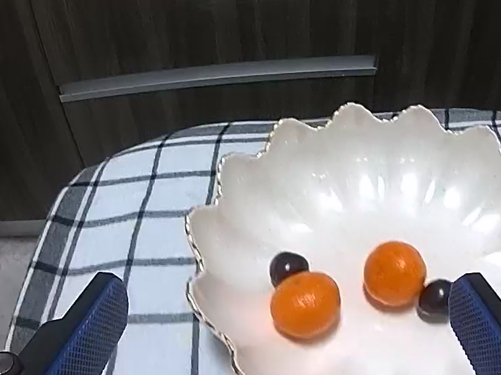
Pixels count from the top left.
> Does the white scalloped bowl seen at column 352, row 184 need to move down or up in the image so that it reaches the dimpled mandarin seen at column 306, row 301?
Down
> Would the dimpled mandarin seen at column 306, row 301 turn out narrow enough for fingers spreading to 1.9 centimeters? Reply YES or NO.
NO
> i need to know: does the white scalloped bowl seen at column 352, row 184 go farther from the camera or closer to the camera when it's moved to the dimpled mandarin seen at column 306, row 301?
Closer
